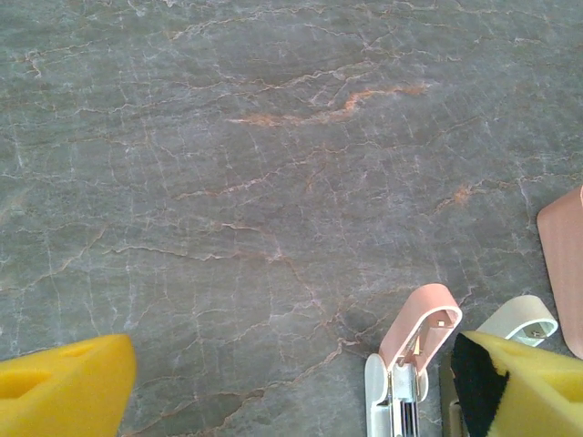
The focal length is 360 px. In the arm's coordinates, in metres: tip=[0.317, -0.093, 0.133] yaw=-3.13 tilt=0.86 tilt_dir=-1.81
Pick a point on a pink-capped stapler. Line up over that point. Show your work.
Pink-capped stapler: pixel (395, 372)
Going straight down, the gripper lands at: (236, 356)
Error right in the image ≈ 0.087 m
Error up in the image ≈ -0.010 m
Image right, in the arm's axes = (cos(yaw), sin(yaw)) = (cos(-3.13), sin(-3.13)) = (-1.000, -0.012)
Image up, in the arm's axes = (-sin(yaw), cos(yaw)) = (0.012, -1.000)
Move = error right · image right + error up · image up = 0.087 · (-1.000, -0.012) + (-0.010) · (0.012, -1.000) = (-0.087, 0.009) m
Target = tip + move = (0.317, -0.093) + (-0.087, 0.009) = (0.230, -0.084) m
Length of the move = √((-0.087)² + 0.009²) = 0.087 m
Lined up already (within 0.02 m)? 0.087 ≥ 0.02, so no
